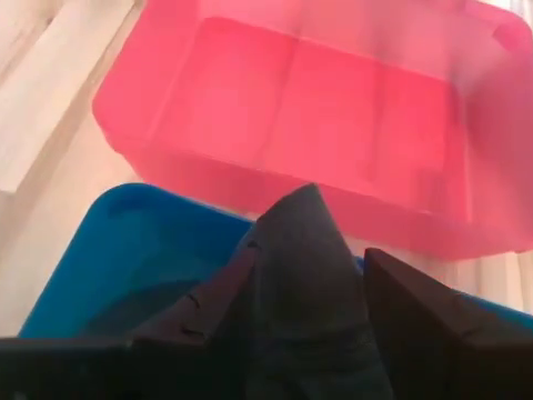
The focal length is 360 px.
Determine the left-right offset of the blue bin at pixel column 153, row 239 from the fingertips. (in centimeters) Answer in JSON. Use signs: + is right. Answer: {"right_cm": -8.2}
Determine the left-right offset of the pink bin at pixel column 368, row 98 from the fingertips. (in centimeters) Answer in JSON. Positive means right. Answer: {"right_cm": 6.1}
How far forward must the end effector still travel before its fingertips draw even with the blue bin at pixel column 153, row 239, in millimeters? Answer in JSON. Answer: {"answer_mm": 86}
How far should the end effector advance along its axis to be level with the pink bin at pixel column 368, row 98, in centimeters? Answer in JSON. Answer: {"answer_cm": 21.1}
